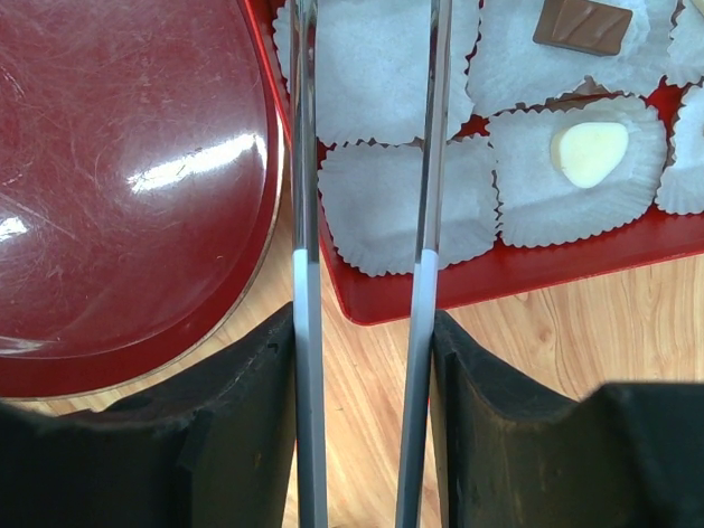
> If you were moving the red tray seen at (x=660, y=237) instead, would you move it right or left, as the camera sees it, to put it dead centre?
left
> Seen through the back of a slide of this image, which side holds the red tray seen at (x=660, y=237), left or right?
left
